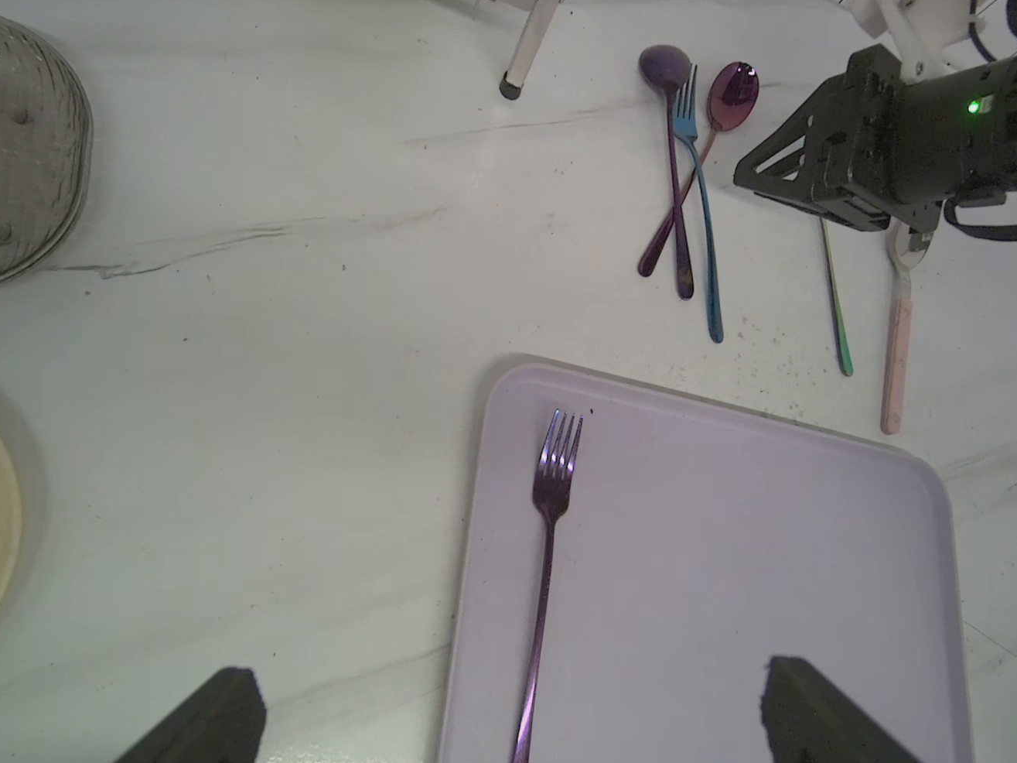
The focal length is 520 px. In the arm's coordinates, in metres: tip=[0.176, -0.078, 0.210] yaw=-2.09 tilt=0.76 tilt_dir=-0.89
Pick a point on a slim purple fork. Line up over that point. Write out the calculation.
Slim purple fork: pixel (543, 615)
Going straight down, the gripper lands at: (358, 574)
Error right in the picture ≈ 0.103 m
Error up in the picture ≈ -0.023 m
Picture right, in the arm's axes = (cos(yaw), sin(yaw)) = (cos(-2.09), sin(-2.09)) = (-0.496, -0.868)
Picture up, in the arm's axes = (-sin(yaw), cos(yaw)) = (0.868, -0.496)
Move = error right × picture right + error up × picture up = 0.103 × (-0.496, -0.868) + (-0.023) × (0.868, -0.496) = (-0.071, -0.078) m
Goal = tip + move = (0.176, -0.078) + (-0.071, -0.078) = (0.105, -0.156) m
Distance to move = √((-0.071)² + (-0.078)²) = 0.105 m
Lined up before moving (within 0.02 m)? 0.105 ≥ 0.02, so no
